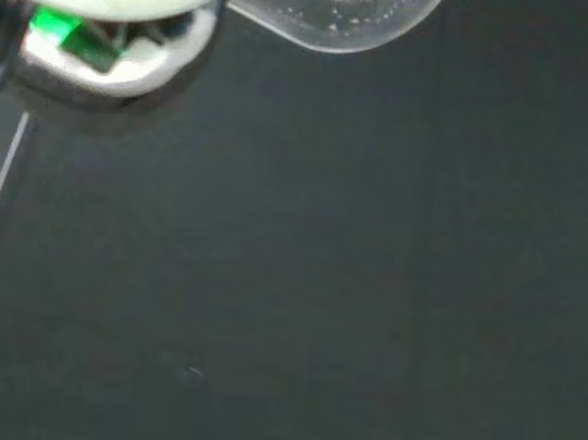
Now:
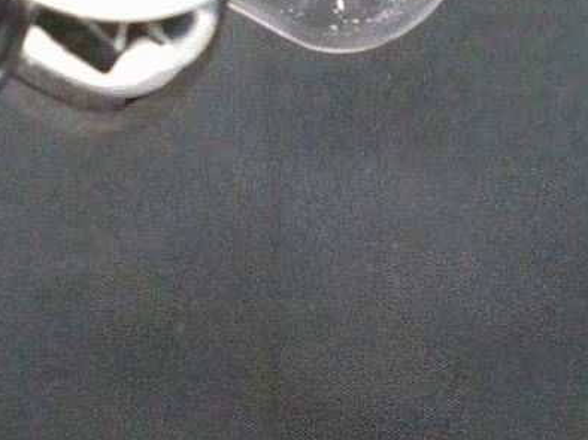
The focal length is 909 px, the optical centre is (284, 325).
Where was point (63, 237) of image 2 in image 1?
[321, 349]
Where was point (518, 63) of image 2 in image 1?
[558, 304]
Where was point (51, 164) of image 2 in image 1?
[316, 310]
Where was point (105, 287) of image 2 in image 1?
[340, 379]
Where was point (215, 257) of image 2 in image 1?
[395, 375]
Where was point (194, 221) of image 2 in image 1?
[386, 354]
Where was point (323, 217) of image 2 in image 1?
[450, 365]
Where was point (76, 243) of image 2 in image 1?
[327, 354]
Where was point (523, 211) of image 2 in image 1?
[552, 383]
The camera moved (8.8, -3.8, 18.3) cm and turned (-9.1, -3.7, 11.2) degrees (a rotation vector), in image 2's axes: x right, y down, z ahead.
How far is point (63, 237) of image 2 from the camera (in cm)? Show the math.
Match in image 1: (321, 349)
Lens distortion: small
Corrected for the turn = (321, 349) rotated by (9.1, 3.7, -11.2) degrees = (370, 191)
Disparity in x = 370 − 63 = 307 px
Pixels from centre = 370 − 284 = 86 px
Depth = (focal length × move right − pixels from centre × move ahead) ÷ disparity = (909 × 8.8 − 86 × 18.3) ÷ 307 = (7999.2 − 1573.8) ÷ 307 = 6425.4 ÷ 307 = 20.9 cm
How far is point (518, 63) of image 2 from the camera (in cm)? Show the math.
Match in image 1: (558, 304)
Lens distortion: small
Corrected for the turn = (558, 304) rotated by (9.1, 3.7, -11.2) degrees = (606, 95)
Disparity in x = 606 − 518 = 88 px
Pixels from centre = 606 − 284 = 322 px
Depth = (focal length × move right − pixels from centre × move ahead) ÷ disparity = (909 × 8.8 − 322 × 18.3) ÷ 88 = (7999.2 − 5892.6) ÷ 88 = 2106.6 ÷ 88 = 23.9 cm
